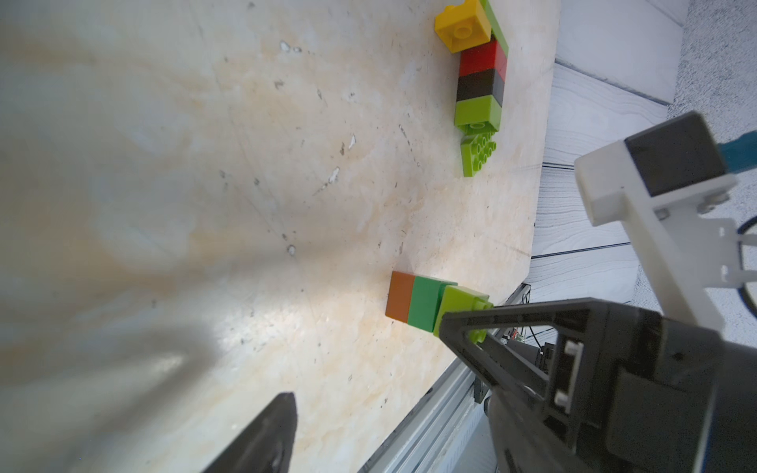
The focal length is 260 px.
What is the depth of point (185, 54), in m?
0.082
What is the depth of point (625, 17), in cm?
51.2
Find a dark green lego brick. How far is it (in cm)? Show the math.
Position in the image: (427, 286)
Edge pixels: (422, 329), (436, 279)
Size in the image = sqrt((436 - 422)**2 + (329 - 279)**2) = 52 px
Actual size ~ 3.2 cm
Depth = focal length * actual size / size in the image = 260 * 3.2 / 52 = 16.0 cm
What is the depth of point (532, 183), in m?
0.561
